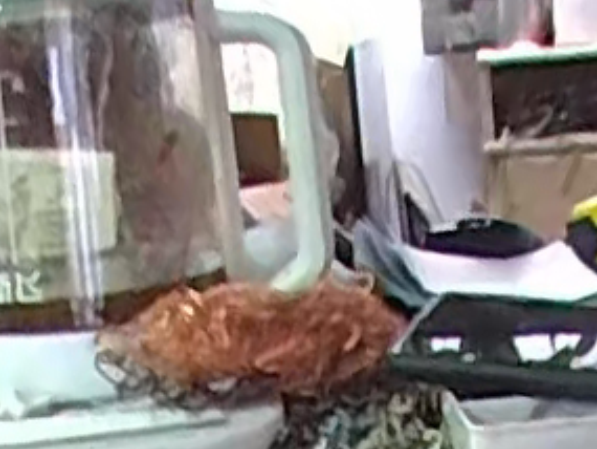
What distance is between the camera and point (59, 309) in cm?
56.2

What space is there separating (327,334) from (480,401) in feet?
0.238

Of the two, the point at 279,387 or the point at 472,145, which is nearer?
the point at 279,387

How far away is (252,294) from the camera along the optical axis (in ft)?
1.696

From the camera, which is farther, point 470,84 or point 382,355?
point 470,84

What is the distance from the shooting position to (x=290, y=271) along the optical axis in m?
0.589

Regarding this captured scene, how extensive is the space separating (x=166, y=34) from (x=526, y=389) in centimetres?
22.2

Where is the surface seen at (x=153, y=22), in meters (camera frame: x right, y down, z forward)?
(-0.066, -0.092, 0.569)

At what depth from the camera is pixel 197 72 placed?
1.865 feet

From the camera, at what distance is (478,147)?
250.3 cm

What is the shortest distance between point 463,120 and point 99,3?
76.40 inches

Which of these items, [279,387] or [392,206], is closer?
[279,387]

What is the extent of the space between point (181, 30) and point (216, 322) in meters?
0.140

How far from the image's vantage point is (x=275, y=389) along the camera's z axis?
0.527 m

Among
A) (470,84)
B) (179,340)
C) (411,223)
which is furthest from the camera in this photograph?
(470,84)

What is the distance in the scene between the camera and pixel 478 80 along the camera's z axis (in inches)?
91.62

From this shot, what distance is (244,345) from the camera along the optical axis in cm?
51.6

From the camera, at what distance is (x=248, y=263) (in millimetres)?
609

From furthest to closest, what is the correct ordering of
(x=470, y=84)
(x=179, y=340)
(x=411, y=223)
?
1. (x=470, y=84)
2. (x=411, y=223)
3. (x=179, y=340)

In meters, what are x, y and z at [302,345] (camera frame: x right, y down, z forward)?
(0.002, 0.051, 0.526)

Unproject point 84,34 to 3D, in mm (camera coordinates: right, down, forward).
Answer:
(-93, -82, 545)

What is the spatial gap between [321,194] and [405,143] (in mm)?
2126

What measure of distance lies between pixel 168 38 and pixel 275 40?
0.048m
